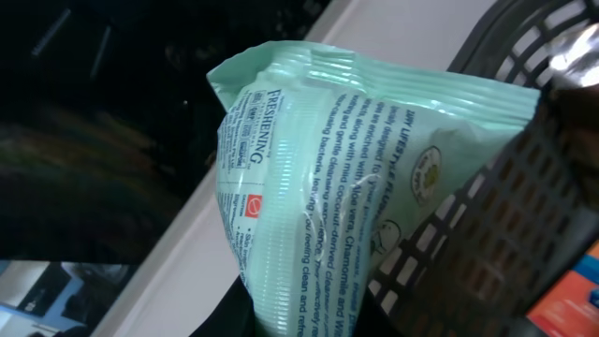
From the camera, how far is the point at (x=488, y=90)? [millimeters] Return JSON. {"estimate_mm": 71}
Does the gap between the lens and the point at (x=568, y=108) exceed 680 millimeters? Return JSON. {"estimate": false}
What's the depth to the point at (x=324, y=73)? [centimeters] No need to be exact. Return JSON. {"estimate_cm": 8}
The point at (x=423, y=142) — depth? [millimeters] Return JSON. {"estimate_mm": 68}
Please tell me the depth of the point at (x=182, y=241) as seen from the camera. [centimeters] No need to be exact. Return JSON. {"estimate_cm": 40}
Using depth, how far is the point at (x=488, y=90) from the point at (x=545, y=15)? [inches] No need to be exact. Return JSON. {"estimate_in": 12}
